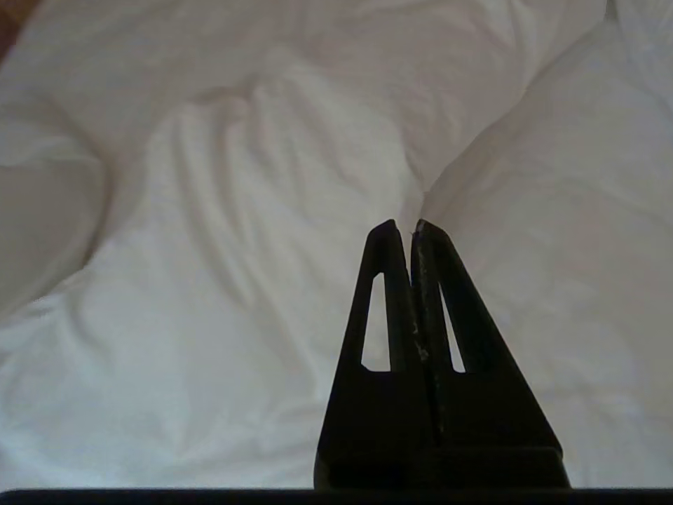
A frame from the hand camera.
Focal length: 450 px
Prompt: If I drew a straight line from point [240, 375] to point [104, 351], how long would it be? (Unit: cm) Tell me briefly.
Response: It's about 16.0cm.

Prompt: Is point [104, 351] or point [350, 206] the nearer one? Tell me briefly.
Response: The closer one is point [350, 206].

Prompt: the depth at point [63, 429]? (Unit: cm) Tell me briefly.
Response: It's roughly 49.3cm from the lens.

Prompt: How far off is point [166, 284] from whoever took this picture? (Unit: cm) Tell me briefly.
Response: 47.9cm.

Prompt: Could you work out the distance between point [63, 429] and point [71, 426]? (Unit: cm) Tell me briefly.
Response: About 0.8cm.

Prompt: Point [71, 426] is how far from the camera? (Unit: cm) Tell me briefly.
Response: Approximately 49.4cm.

